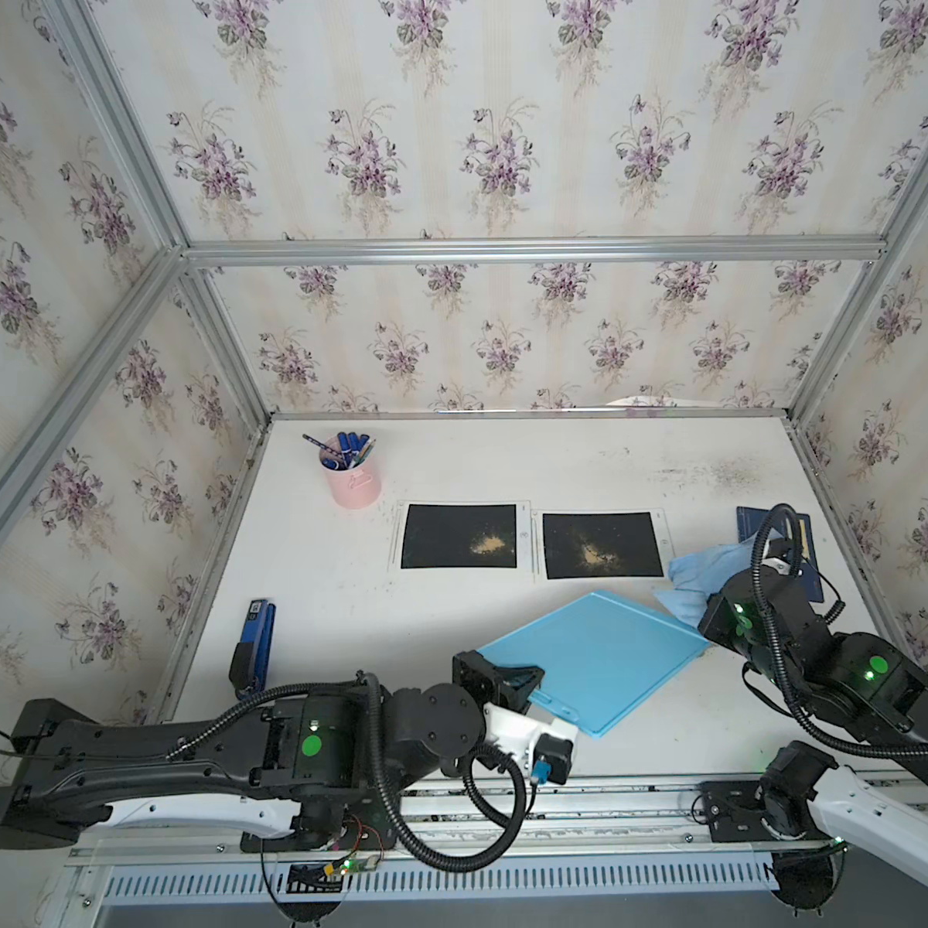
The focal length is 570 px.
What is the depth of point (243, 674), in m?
0.822
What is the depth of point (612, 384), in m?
1.251
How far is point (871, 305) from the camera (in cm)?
104.1
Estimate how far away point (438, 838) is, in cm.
74.0
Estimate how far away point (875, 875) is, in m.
0.721
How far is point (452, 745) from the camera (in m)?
0.438
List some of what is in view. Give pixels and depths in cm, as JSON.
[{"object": "pink pen cup", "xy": [356, 486], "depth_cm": 101.9}, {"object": "small green circuit board", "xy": [349, 866], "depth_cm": 71.1}]
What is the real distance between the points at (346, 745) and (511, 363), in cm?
85.9
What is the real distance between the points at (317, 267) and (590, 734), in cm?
89.1
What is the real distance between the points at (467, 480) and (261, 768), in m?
0.714
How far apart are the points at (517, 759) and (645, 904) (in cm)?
38.0
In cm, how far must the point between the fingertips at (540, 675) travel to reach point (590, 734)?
10.7
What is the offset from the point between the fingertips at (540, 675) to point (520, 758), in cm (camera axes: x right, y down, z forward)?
-2.4, 2.7, -12.8
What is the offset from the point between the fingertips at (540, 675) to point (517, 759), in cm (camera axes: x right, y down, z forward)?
-2.7, 2.8, -12.7
